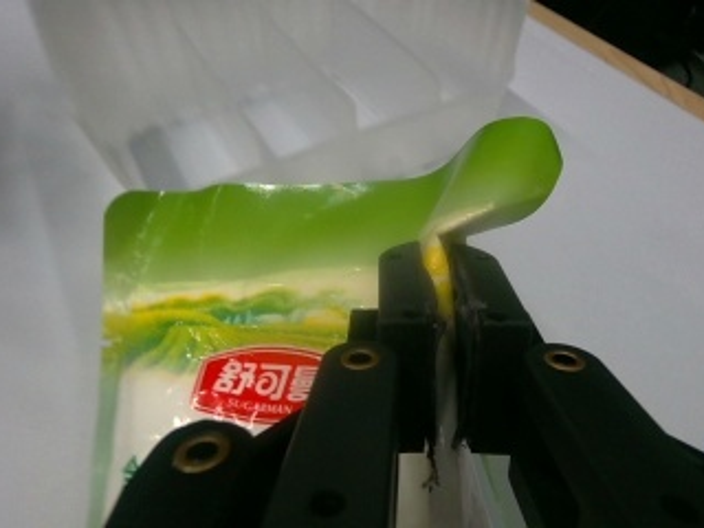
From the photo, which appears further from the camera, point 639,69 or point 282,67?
point 639,69

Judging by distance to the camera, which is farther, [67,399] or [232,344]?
[67,399]

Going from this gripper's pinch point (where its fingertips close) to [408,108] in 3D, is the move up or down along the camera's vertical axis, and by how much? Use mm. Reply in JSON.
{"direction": "up", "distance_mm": 102}

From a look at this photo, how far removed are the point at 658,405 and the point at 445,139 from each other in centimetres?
17.8

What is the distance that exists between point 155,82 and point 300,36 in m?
0.10

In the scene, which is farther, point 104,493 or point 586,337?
point 586,337

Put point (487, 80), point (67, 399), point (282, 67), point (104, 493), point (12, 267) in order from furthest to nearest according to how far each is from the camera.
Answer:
point (282, 67) → point (487, 80) → point (12, 267) → point (67, 399) → point (104, 493)

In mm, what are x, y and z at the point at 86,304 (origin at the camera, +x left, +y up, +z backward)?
(128, -20, -242)

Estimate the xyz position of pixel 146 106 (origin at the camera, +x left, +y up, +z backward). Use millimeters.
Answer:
(133, 102, -320)

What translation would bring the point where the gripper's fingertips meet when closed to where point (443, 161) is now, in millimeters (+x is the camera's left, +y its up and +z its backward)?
(-41, 71, -189)

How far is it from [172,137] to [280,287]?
0.23 m

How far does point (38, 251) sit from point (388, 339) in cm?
25.5

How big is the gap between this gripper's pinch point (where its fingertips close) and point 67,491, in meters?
0.17

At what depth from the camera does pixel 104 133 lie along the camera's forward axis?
306mm

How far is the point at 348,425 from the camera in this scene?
56 millimetres

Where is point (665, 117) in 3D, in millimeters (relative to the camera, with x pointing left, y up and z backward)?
(-230, 107, -332)

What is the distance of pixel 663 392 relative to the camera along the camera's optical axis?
0.673ft

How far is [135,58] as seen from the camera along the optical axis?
299 mm

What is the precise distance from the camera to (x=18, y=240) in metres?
0.27

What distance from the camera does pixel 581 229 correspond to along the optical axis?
26.7cm

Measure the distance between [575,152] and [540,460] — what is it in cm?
29.2

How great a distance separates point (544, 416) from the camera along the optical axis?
0.06 m

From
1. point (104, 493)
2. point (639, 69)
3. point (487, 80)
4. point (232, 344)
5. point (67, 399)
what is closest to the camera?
point (232, 344)

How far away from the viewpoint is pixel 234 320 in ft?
0.46

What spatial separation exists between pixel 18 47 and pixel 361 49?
11.08 inches

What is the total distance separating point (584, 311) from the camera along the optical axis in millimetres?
233

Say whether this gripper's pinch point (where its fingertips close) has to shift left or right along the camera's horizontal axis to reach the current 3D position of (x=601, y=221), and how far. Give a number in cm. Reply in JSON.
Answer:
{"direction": "right", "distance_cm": 13.0}
